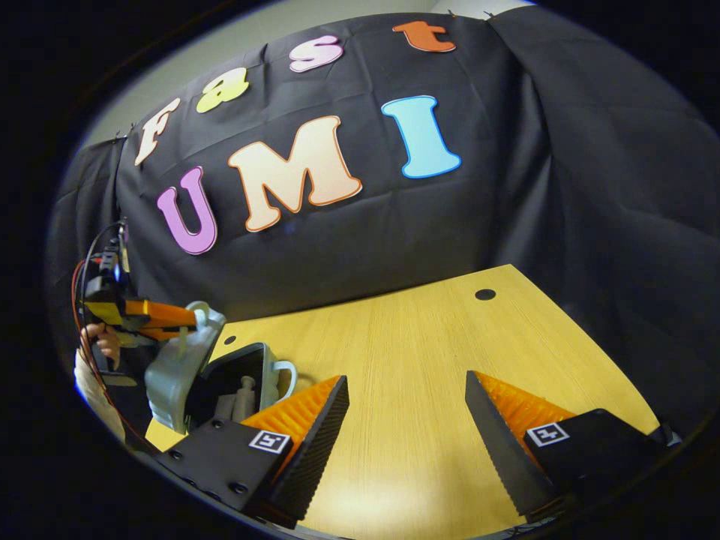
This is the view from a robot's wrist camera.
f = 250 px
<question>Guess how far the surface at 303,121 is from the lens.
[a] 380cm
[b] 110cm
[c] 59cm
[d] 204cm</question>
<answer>c</answer>
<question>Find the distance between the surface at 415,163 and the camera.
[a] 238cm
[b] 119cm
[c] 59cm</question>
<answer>c</answer>
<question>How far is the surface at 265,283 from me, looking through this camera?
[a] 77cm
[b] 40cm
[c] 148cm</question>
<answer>a</answer>
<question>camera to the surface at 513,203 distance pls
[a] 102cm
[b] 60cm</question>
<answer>b</answer>
